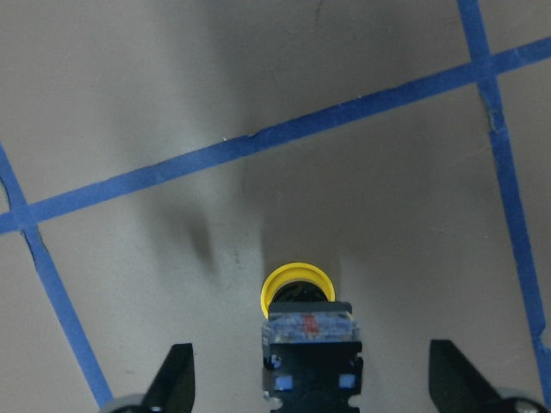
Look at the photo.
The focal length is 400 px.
direct distance the surface at (300, 57)–the surface at (535, 146) (meters): 0.124
straight-line distance the surface at (39, 165) to the surface at (490, 113) (meters): 0.216
the surface at (461, 105) distance to camera (meters): 0.191
the surface at (535, 146) observed depth (meters): 0.197
estimated depth of the surface at (157, 305) (meters): 0.203
viewer distance to the surface at (490, 113) (meters): 0.193
measured depth of the surface at (300, 57) (meters): 0.184
